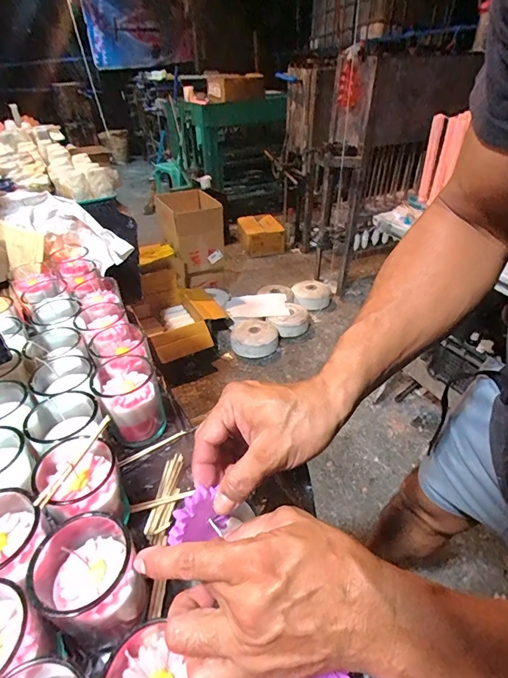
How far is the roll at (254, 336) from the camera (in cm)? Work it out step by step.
Endpoints: (230, 339), (279, 339)
Actual size ≈ 22.9 cm
Size in the image = 279 - 230 = 49 px
Focal length ≈ 380 px
Depth = focal length × actual size / size in the image = 380 × 22.9 / 49 = 177.6 cm
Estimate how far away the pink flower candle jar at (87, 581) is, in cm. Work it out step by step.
Endpoints: (90, 513), (90, 650)
Actual size ≈ 11.4 cm
Size in the image = 650 - 513 = 137 px
Depth = focal length × actual size / size in the image = 380 × 11.4 / 137 = 31.6 cm
